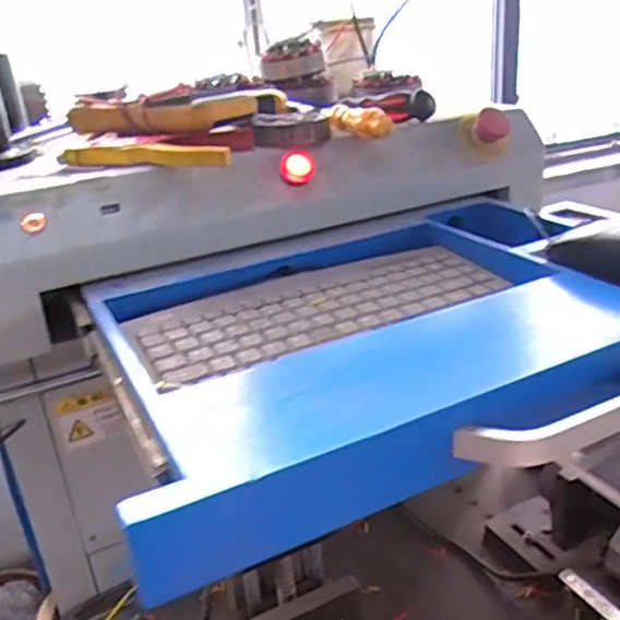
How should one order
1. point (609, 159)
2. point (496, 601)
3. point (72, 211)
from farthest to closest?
point (609, 159)
point (496, 601)
point (72, 211)

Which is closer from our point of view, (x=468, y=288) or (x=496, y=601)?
(x=468, y=288)

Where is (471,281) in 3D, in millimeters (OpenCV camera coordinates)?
(131, -24, 533)

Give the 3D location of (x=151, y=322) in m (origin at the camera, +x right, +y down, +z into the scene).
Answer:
(-0.120, 0.009, 0.495)

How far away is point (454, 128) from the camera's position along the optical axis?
0.68m

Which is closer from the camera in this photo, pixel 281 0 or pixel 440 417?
pixel 440 417

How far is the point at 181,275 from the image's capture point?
55.1cm

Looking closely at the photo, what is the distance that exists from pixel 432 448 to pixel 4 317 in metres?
0.36

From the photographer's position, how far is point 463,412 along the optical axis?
34.3cm

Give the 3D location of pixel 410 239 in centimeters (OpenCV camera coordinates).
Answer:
(9.7, -6.7, 62.8)

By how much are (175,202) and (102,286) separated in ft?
0.32

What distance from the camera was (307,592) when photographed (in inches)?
22.25

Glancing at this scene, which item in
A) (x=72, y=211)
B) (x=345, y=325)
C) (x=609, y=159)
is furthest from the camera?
(x=609, y=159)

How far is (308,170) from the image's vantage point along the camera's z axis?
598 millimetres

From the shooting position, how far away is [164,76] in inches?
46.52

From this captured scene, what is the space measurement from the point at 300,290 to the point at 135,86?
2.690 feet

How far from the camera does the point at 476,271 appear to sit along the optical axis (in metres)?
0.55

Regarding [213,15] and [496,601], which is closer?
[496,601]

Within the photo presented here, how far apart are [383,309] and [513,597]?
0.37m

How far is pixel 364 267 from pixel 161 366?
0.21 m

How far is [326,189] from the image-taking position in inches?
24.26

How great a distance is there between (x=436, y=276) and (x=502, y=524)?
351 millimetres

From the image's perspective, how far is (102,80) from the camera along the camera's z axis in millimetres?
1188
